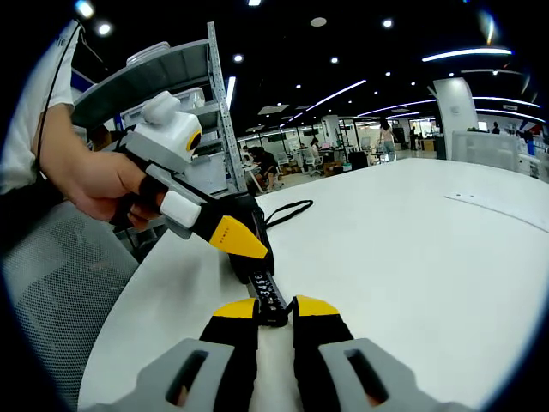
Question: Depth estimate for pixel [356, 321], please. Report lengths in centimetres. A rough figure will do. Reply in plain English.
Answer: Roughly 10 cm from the viewpoint.

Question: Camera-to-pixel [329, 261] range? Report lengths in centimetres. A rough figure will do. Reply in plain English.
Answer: 18 cm, roughly.

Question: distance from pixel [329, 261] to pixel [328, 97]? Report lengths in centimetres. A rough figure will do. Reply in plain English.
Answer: Just about 589 cm.

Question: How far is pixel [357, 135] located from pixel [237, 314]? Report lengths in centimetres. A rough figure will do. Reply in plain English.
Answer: Just about 611 cm.

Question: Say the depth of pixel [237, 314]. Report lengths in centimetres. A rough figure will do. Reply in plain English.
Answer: Depth: 8 cm.

